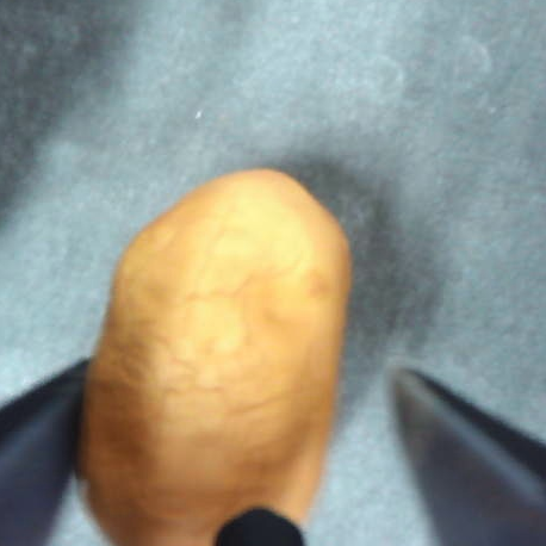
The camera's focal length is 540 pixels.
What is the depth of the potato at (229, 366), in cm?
11.1
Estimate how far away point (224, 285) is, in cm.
10.3
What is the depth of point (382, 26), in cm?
15.5
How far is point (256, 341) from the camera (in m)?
0.101
